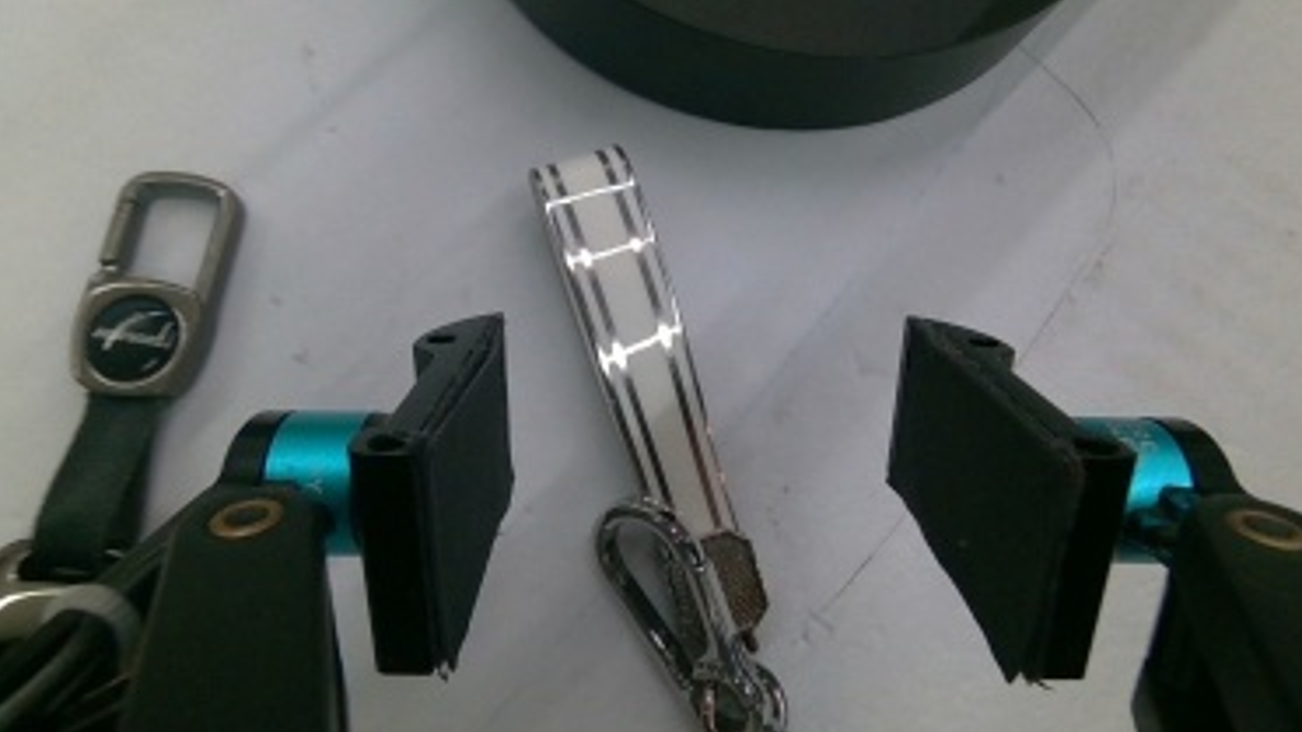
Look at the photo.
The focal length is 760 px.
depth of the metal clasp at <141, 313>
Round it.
13 centimetres
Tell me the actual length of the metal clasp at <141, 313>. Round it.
4 centimetres
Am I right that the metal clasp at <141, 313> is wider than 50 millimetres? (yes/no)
no
